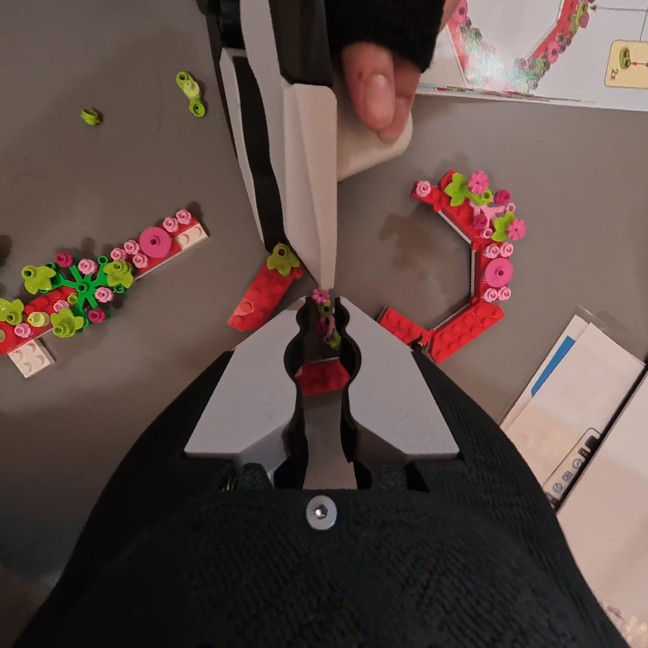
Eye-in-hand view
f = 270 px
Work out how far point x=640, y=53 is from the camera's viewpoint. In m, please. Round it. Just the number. 0.16
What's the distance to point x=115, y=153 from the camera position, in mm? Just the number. 149
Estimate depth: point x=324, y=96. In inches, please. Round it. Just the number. 3
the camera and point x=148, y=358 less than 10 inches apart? yes
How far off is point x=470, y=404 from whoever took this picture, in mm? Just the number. 76
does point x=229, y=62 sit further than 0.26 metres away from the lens no
